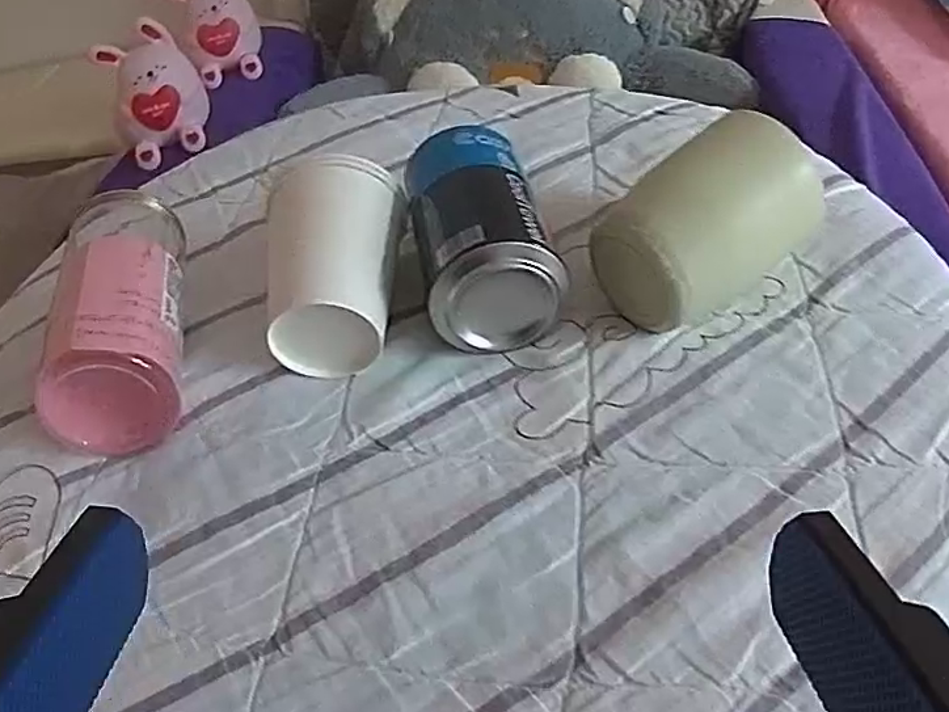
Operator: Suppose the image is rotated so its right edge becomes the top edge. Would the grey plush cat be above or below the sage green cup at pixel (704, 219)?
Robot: below
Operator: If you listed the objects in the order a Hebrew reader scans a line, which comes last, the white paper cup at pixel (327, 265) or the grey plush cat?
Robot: the white paper cup
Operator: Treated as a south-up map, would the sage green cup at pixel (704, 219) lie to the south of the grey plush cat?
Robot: no
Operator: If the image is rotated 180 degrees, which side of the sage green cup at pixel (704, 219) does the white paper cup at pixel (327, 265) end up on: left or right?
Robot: right
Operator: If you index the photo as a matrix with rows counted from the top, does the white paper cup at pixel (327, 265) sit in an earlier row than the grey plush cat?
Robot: no
